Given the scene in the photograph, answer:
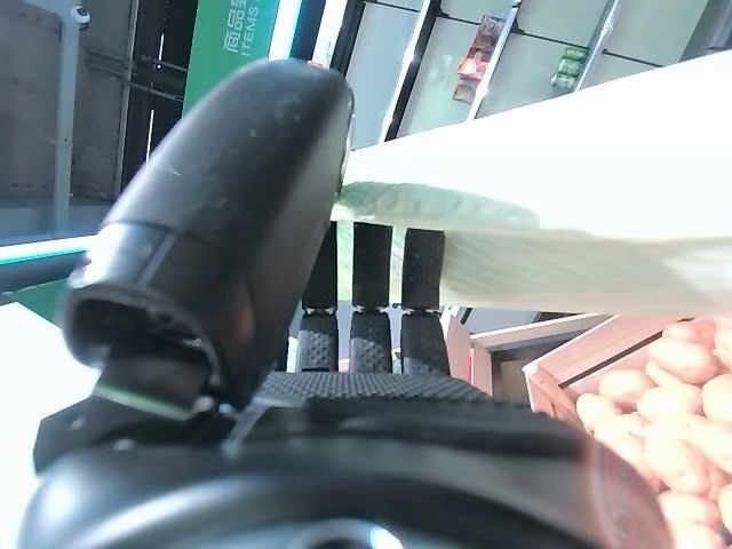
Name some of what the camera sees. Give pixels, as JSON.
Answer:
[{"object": "pale stalk", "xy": [549, 241]}]

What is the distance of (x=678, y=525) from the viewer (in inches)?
13.48

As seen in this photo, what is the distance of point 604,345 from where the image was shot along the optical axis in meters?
0.61

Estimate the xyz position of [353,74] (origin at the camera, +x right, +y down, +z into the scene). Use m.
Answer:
(0.113, -1.235, 2.126)

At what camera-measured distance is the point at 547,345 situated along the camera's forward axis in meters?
0.69

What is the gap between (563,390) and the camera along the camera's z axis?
2.047 ft

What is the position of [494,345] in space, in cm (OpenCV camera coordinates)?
(32.9, 14.7, 71.3)

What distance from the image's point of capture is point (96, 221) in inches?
119.91

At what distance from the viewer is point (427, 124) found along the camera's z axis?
6.716 ft

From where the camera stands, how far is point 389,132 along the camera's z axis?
210.4 centimetres

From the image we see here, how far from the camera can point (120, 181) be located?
319.7 centimetres

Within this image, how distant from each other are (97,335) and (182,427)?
2.0 cm
